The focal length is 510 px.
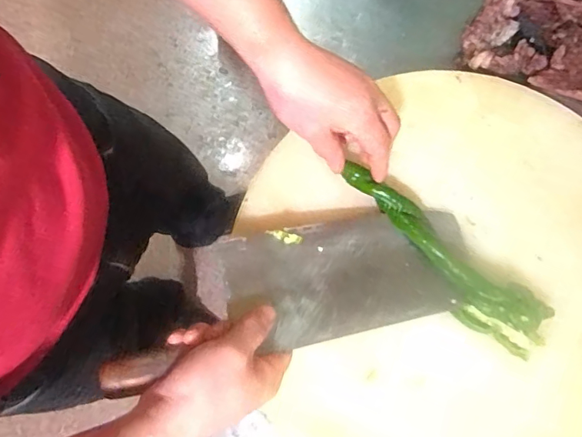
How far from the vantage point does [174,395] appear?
1.193 ft

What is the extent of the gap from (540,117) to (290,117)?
0.27 m

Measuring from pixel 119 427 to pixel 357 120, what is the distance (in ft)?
0.97

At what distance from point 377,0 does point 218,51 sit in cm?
93.0

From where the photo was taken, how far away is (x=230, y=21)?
38.3cm

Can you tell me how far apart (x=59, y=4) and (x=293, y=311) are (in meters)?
1.39

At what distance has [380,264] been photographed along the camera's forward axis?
0.47m

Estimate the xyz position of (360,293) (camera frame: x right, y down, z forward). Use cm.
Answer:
(6.3, 6.7, 45.6)

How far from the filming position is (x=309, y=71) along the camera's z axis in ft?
1.34

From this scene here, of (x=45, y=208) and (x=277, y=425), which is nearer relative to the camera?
(x=45, y=208)

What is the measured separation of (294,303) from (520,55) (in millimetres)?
352

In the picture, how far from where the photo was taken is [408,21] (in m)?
0.57

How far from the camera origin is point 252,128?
139.7 centimetres

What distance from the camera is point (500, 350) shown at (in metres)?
0.48

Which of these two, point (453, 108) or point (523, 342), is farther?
point (453, 108)

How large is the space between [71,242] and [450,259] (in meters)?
0.32

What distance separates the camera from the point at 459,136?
1.684 feet

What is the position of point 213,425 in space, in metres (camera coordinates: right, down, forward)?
(-0.056, 0.148, 0.366)

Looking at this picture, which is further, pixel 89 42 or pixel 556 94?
pixel 89 42

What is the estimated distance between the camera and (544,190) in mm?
503

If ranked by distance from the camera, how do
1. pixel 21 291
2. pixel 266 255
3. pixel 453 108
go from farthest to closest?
pixel 453 108
pixel 266 255
pixel 21 291

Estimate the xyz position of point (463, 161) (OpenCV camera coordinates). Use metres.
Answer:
(0.173, -0.057, 0.510)

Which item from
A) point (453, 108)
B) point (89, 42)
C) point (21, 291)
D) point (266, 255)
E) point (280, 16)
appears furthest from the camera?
point (89, 42)
